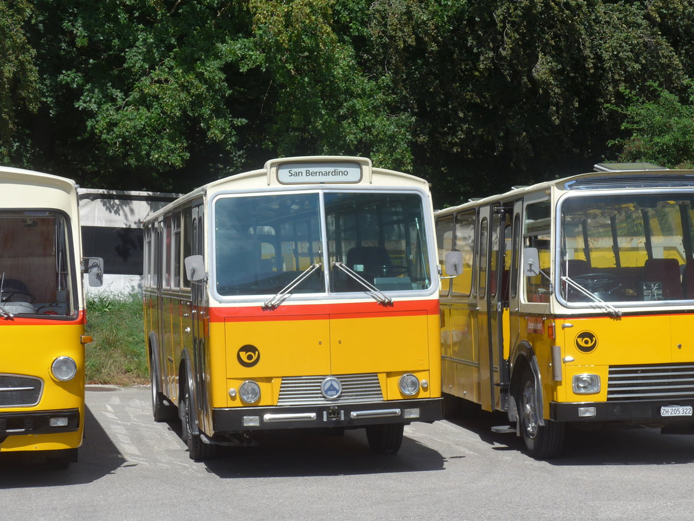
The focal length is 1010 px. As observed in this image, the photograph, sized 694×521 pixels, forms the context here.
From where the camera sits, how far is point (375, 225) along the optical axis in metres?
9.51

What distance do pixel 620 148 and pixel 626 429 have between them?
17.0 metres

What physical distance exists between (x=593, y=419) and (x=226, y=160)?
65.9 ft

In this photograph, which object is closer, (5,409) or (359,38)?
(5,409)

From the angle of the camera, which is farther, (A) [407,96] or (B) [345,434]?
(A) [407,96]

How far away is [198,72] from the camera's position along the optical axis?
2395cm

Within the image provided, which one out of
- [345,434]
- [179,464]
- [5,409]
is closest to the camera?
[5,409]

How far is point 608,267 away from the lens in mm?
9937

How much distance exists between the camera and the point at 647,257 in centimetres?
1015

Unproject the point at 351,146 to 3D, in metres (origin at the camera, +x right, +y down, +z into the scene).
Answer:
(0.10, -2.75, 24.45)

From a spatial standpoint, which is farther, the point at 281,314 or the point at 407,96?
the point at 407,96

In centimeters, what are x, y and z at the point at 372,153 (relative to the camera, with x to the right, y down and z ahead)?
(64, -264, 2490)

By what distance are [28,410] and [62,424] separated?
32cm

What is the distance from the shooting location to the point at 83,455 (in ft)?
35.7

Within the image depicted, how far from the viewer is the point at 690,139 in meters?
20.3

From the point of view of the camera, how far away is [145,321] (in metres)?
15.5

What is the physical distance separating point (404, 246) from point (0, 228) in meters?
3.71

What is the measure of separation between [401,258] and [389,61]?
17.5 m

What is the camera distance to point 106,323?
2073 centimetres

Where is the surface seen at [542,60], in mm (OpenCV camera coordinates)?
(4710, -4821, 24362)

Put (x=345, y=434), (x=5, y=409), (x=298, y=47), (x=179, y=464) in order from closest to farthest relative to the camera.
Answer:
1. (x=5, y=409)
2. (x=179, y=464)
3. (x=345, y=434)
4. (x=298, y=47)

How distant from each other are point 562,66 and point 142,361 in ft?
42.4

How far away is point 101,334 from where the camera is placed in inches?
789
